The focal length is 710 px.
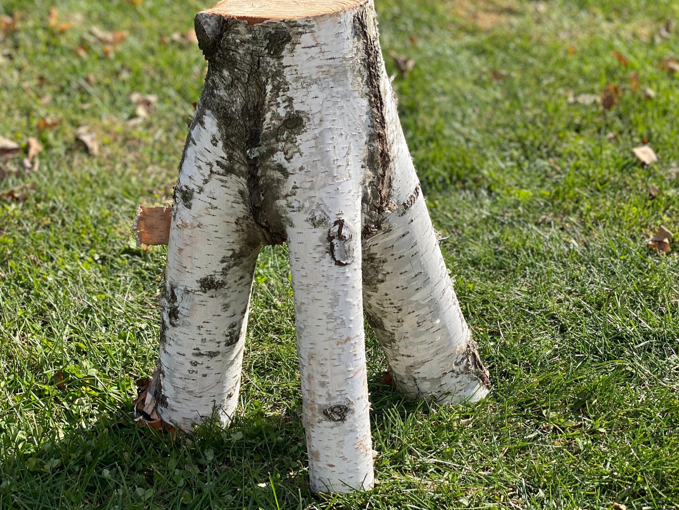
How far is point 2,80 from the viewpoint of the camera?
174 inches

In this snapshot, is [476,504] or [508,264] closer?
[476,504]

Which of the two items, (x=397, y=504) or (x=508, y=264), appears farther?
(x=508, y=264)

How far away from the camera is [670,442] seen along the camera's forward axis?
2.26 meters

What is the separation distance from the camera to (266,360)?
2707 millimetres

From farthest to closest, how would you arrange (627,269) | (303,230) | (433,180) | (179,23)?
(179,23) > (433,180) > (627,269) > (303,230)

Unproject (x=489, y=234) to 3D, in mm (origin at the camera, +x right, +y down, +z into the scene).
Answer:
(696, -94, 3328)

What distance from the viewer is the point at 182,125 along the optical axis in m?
4.23

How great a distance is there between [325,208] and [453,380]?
88 centimetres

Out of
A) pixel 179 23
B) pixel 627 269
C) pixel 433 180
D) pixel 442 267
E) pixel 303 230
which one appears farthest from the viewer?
pixel 179 23

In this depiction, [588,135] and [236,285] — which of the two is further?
[588,135]

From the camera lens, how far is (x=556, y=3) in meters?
5.57

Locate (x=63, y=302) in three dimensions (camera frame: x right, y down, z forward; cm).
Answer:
(-113, 19, 285)

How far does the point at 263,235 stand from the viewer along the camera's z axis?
6.94 feet

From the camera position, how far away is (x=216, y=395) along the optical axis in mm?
2329

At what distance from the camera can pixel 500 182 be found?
3.70 metres

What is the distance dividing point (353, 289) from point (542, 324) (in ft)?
3.72

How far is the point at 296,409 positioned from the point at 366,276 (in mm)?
601

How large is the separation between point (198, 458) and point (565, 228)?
6.61 feet

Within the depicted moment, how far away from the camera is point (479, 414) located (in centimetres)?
244

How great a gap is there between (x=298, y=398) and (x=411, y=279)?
2.18 ft

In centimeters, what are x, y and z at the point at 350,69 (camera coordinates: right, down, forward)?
(3, -50, 192)

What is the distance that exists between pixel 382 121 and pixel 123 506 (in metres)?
1.36
